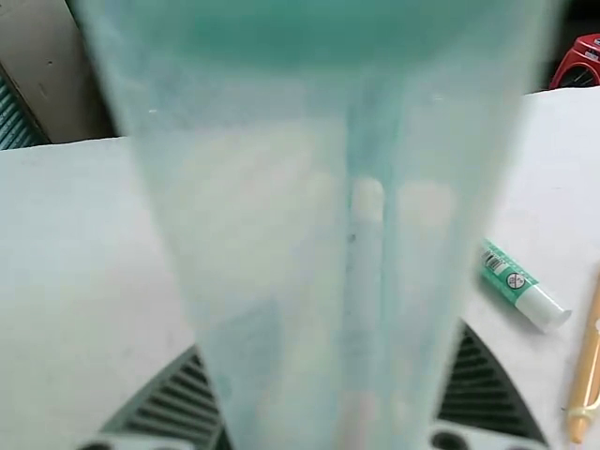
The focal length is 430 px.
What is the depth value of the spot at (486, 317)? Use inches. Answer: Somewhere near 9.1 in.
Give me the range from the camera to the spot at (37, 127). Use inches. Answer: That's 30.2 in.
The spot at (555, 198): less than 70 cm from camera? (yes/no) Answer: Yes.
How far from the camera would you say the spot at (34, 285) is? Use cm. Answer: It's roughly 24.8 cm from the lens.
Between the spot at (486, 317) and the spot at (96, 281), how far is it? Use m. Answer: Estimated: 0.220 m.
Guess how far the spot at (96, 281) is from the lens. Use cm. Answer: The camera is 25.0 cm from the spot at (96, 281).
